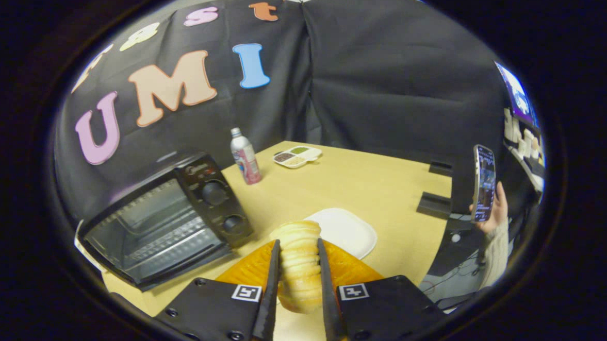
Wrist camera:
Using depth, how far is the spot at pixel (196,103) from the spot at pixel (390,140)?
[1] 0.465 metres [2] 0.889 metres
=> [2] 0.889 metres
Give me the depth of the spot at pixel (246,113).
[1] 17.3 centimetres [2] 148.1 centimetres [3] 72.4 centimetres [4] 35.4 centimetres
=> [3] 72.4 centimetres
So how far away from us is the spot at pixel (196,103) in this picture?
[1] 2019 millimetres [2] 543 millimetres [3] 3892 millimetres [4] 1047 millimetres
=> [2] 543 millimetres
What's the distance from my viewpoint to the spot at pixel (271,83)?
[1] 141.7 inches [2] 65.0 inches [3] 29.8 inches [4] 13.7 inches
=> [3] 29.8 inches
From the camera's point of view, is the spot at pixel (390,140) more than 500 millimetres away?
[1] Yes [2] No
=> [1] Yes
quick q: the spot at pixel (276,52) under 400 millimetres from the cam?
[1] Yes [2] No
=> [2] No
